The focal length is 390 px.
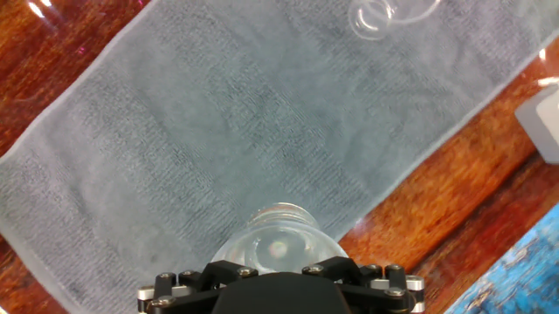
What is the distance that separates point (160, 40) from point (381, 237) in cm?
32.2

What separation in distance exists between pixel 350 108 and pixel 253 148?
0.374ft

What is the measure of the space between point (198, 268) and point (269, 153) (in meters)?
0.147

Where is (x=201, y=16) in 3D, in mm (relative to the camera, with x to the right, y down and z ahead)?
(-87, -155, 420)

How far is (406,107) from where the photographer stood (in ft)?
1.410

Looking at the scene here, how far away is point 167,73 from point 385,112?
0.783 ft

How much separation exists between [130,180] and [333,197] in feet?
0.723

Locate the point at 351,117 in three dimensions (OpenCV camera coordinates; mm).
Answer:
(75, -49, 429)

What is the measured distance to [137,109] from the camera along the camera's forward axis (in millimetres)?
422

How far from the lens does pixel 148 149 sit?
42.5cm

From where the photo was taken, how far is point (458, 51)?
428mm

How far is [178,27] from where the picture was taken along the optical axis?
16.52 inches

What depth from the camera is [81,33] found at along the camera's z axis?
16.63 inches

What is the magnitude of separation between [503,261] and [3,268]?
556mm

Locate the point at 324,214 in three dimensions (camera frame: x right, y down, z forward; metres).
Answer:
(0.046, 0.057, 0.434)

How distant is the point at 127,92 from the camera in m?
0.421

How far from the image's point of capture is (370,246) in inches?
17.39

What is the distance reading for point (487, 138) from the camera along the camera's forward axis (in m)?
0.440
